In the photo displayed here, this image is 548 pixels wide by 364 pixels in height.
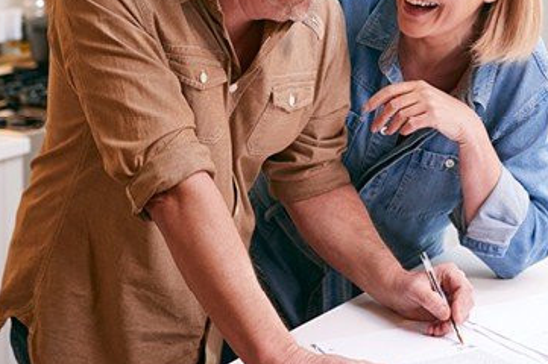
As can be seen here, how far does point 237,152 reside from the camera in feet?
6.76

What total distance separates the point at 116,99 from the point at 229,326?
0.31 meters

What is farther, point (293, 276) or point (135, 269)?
point (293, 276)

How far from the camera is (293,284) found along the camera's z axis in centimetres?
239

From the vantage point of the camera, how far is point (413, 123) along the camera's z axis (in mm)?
2038

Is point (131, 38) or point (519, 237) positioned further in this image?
point (519, 237)

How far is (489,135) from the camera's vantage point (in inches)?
87.9

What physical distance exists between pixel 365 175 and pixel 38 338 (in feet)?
1.88

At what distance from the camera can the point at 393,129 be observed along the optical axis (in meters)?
2.05

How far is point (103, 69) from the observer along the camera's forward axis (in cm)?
182

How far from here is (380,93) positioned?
2040 mm

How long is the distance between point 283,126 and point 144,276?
29 cm

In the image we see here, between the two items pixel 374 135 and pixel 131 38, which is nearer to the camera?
pixel 131 38

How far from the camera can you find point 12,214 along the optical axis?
3289 millimetres

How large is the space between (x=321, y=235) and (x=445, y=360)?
342 mm

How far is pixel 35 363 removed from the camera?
6.65 feet

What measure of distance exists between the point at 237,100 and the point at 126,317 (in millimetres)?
329

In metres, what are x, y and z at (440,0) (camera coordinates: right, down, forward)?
(0.24, -0.27, 2.15)

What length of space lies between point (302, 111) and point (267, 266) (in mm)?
363

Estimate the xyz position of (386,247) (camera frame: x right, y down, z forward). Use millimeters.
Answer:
(163, 96, 2137)

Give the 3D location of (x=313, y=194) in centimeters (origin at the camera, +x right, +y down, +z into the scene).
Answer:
(6, 2, 216)
